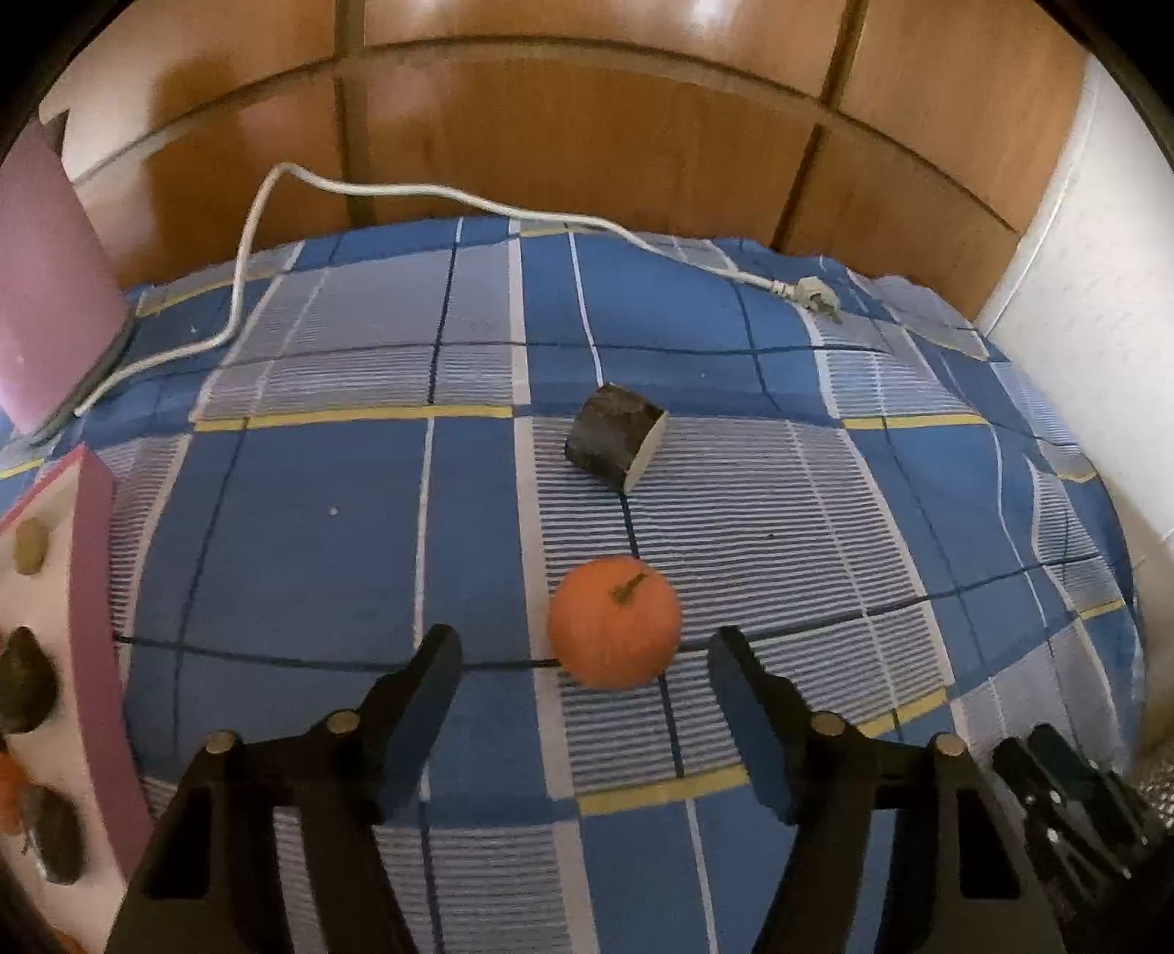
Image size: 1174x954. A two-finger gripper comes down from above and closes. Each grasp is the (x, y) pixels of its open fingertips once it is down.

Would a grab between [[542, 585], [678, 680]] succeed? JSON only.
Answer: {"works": true}

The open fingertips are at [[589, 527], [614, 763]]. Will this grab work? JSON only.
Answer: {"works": true}

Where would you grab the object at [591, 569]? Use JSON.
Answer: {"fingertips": [[525, 584], [690, 685]]}

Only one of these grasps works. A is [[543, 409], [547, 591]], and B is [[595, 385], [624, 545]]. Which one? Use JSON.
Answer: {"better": "B", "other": "slips"}

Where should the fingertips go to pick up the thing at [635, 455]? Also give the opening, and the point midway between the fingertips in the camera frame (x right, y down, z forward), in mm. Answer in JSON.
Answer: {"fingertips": [[557, 423], [665, 484]], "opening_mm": 50, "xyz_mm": [10, -23, 175]}

